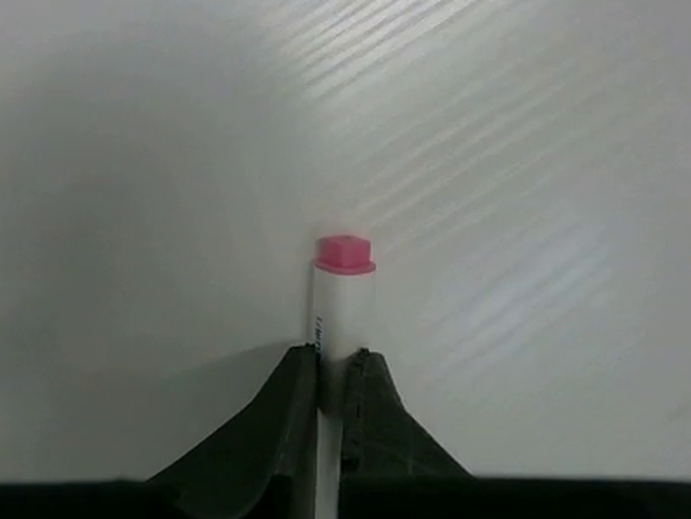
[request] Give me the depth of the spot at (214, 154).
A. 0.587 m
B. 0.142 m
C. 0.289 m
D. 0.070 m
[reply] B.
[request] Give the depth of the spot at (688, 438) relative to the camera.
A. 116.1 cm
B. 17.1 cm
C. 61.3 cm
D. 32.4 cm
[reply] B.
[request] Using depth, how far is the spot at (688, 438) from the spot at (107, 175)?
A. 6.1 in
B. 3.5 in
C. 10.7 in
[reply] A.
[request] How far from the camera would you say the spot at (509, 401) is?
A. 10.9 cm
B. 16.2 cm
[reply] B.
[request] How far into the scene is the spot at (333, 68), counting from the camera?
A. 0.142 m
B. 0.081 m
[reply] A.
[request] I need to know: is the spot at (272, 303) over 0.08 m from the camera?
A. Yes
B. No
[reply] A.
